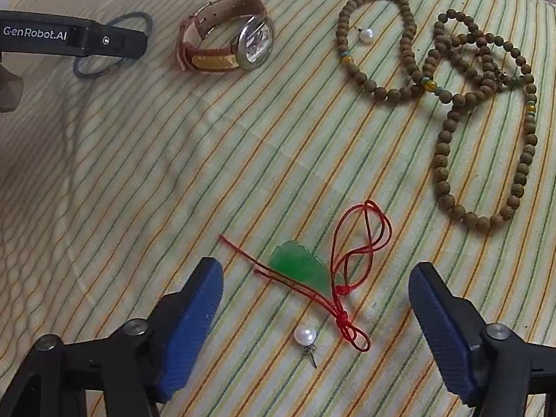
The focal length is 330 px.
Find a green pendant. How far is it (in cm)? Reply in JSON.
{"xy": [299, 267], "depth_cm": 12.9}
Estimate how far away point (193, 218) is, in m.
0.14
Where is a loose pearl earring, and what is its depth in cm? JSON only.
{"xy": [304, 336], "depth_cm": 11.4}
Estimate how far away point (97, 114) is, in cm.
17.2
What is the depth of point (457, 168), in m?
0.14
